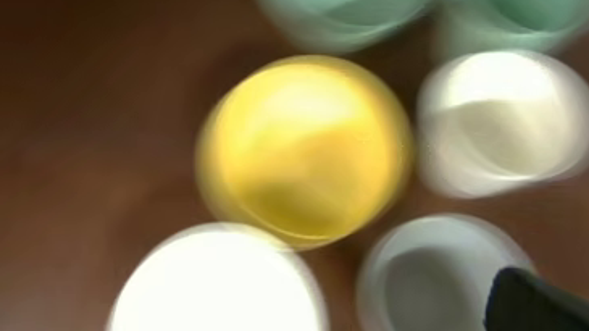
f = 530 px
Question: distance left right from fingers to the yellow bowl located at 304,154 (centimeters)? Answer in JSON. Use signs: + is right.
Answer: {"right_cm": 4.3}

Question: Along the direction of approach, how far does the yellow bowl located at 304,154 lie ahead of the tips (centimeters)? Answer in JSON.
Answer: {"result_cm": 25.0}

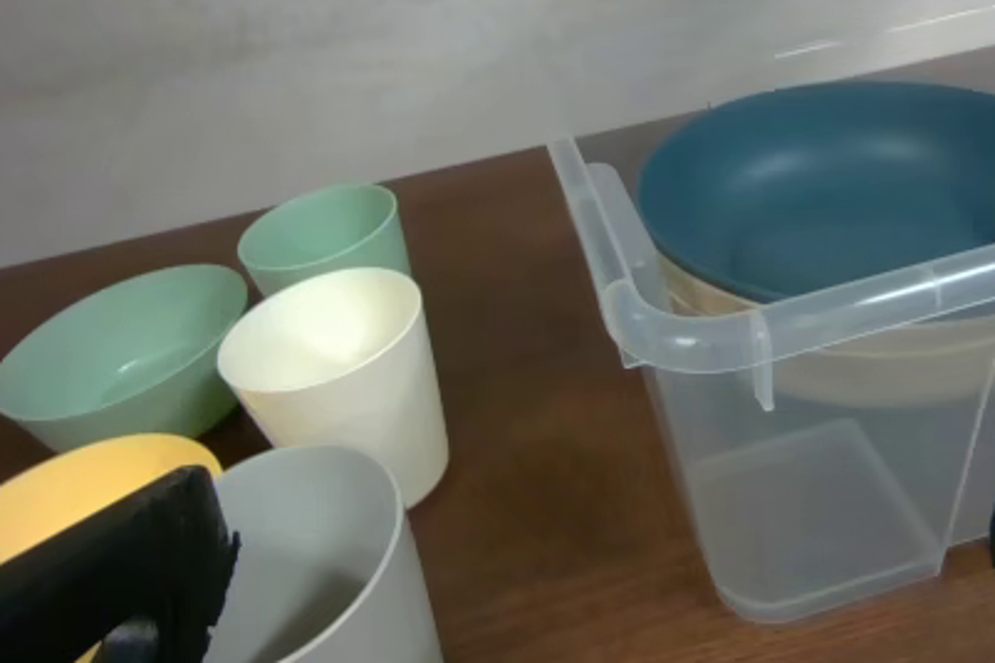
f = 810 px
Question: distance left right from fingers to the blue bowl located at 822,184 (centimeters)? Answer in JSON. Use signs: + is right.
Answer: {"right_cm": 10.9}

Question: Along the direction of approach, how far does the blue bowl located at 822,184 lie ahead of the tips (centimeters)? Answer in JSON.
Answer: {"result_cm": 32.5}

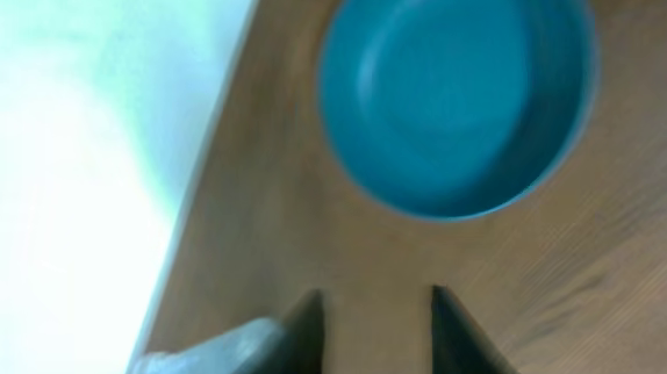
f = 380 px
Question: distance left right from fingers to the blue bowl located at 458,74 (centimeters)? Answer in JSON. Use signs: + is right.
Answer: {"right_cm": 7.2}

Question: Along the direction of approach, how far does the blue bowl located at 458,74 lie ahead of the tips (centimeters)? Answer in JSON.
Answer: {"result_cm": 24.1}

